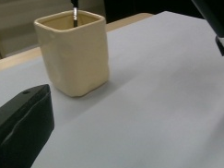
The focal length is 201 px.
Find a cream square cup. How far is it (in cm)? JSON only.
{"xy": [74, 55], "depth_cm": 26.2}
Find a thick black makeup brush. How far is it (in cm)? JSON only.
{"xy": [207, 5], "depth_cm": 16.9}
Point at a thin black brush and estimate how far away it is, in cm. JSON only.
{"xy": [75, 2], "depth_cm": 31.3}
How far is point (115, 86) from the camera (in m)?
0.330
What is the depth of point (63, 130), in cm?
25.3
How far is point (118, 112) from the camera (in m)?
0.280
